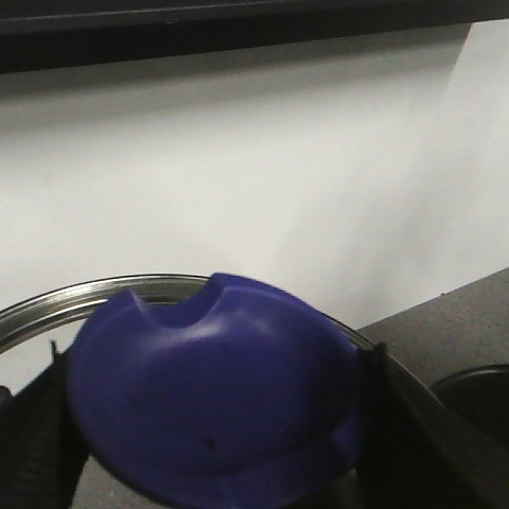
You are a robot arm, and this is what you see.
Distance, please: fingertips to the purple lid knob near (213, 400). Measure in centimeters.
Estimated at 1.4 centimeters.
